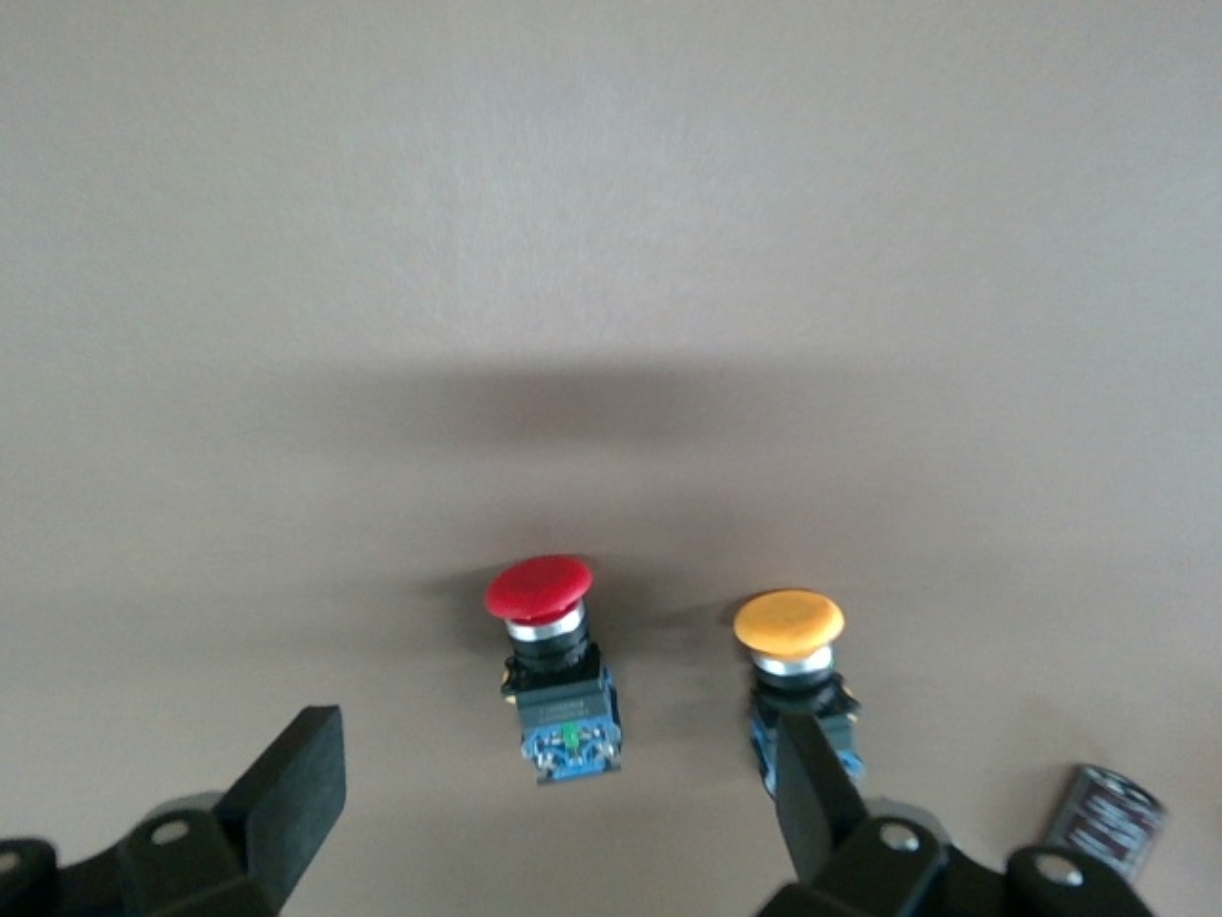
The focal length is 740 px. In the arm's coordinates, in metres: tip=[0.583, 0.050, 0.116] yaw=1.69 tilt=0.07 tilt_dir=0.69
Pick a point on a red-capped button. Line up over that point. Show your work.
Red-capped button: at (537, 591)
Spot straight below the gripper: (570, 578)
Gap right in the picture ≈ -0.012 m
Gap up in the picture ≈ -0.004 m
Picture right, in the arm's axes = (cos(yaw), sin(yaw)) = (cos(1.69), sin(1.69)) = (-0.119, 0.993)
Picture up, in the arm's axes = (-sin(yaw), cos(yaw)) = (-0.993, -0.119)
Move = gap right * picture right + gap up * picture up = -0.012 * (-0.119, 0.993) + (-0.004) * (-0.993, -0.119) = (0.005, -0.011) m
New position = tip + move = (0.583, 0.050) + (0.005, -0.011) = (0.588, 0.039) m
Length of the move = sqrt(0.005^2 + (-0.011)^2) = 0.012 m
Lined up already (within 0.02 m)? 0.012 < 0.02, so yes
